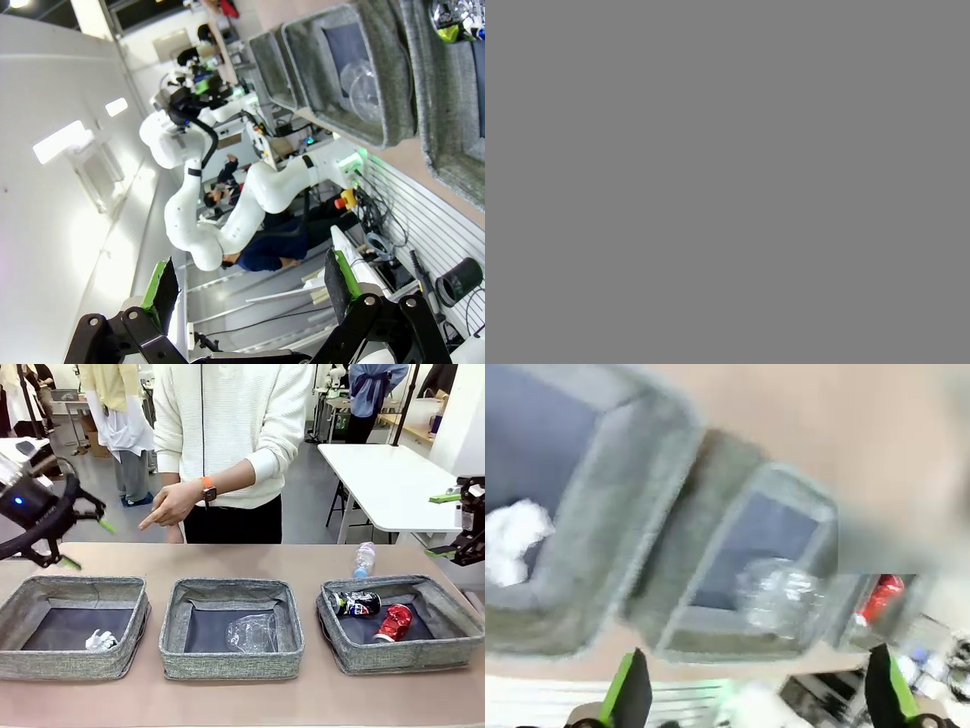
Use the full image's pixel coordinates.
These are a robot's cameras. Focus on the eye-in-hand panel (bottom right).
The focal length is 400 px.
Q1. Distance, the paper wad seen at (512, 539) to the spot at pixel (657, 365) in metres?
A1. Around 0.190 m

Q2. Distance of the paper wad seen at (512, 539) from the lens in metres?
A2. Around 0.294 m

Q3. Looking at this photo, what's the depth of the spot at pixel (808, 371) in metres?
A3. Around 0.419 m

Q4. Find the depth of the spot at pixel (754, 467). [metres]
A4. Around 0.327 m

Q5. Note to self: check how much farther the spot at pixel (830, 615) is from the camera than the spot at pixel (693, 427). [metres]
A5. Around 0.280 m

